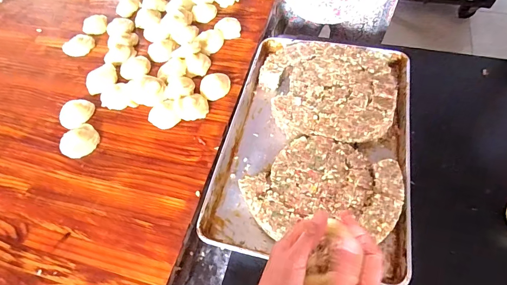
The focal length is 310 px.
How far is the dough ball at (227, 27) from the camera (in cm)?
90.4
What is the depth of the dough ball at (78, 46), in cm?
93.3
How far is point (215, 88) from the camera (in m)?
0.77
